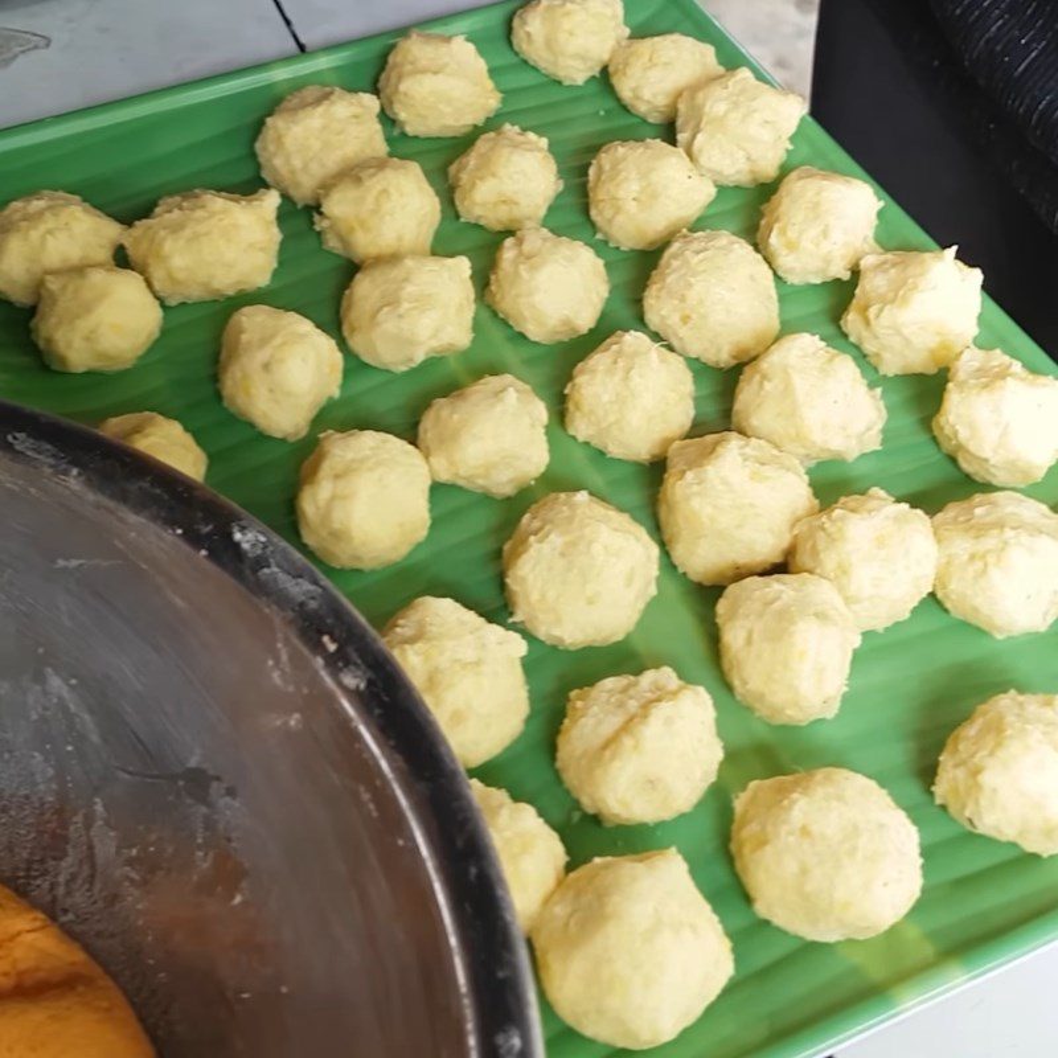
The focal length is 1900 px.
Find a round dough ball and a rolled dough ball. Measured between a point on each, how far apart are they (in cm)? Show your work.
Round dough ball: pixel (825, 854), depth ~ 39.5 cm
Rolled dough ball: pixel (630, 950), depth ~ 38.0 cm
Offset in the image plane ~ 4.5 cm
Depth offset = 39.5 - 38.0 = 1.5 cm
Total distance = sqrt(offset in the image plane**2 + depth offset**2) = sqrt(4.5**2 + 1.5**2) = 4.7 cm
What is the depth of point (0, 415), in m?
0.30
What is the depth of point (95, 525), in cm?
30.9
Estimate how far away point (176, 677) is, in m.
0.32
